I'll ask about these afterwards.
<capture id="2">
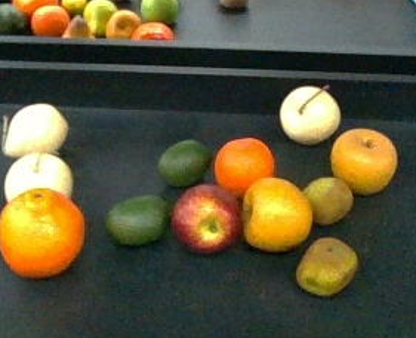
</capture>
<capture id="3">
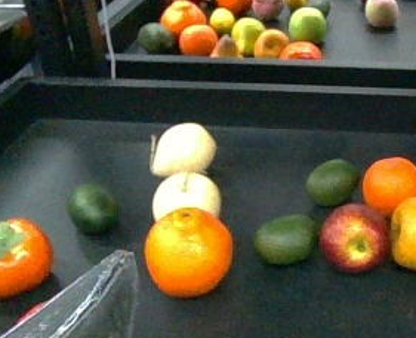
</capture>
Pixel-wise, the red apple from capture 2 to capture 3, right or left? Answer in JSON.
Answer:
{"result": "right"}
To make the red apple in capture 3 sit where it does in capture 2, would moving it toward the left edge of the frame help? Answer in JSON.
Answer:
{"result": "yes"}
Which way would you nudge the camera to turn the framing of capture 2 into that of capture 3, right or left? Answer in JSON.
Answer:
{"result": "left"}
